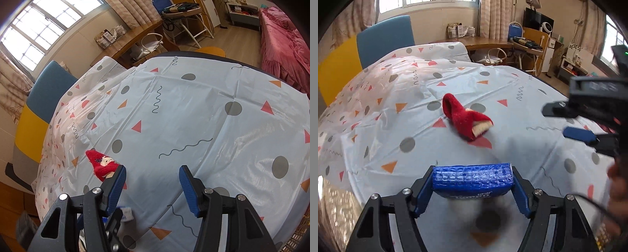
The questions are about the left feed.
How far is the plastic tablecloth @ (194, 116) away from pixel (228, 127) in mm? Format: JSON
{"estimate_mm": 59}
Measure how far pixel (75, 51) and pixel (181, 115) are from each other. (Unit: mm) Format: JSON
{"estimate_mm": 1139}
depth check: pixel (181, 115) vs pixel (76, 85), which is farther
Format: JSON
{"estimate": "pixel (76, 85)"}
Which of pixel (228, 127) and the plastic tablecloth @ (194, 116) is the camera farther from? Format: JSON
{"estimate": "plastic tablecloth @ (194, 116)"}
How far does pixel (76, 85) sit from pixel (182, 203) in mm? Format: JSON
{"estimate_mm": 663}
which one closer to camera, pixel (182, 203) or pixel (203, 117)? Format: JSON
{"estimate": "pixel (182, 203)"}
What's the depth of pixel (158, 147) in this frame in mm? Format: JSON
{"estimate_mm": 195}
